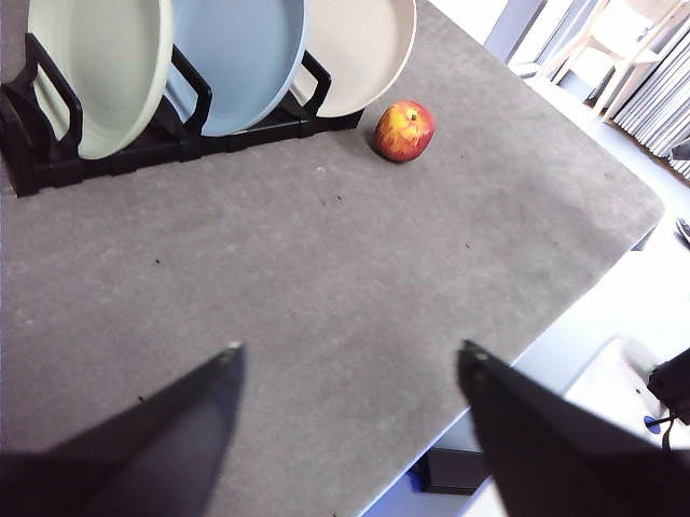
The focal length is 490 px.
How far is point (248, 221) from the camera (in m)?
0.479
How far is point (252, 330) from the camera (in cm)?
40.6
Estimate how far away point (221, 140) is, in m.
0.513
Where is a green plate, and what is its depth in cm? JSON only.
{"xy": [97, 70], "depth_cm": 43.8}
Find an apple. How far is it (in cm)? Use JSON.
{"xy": [404, 129], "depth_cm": 59.1}
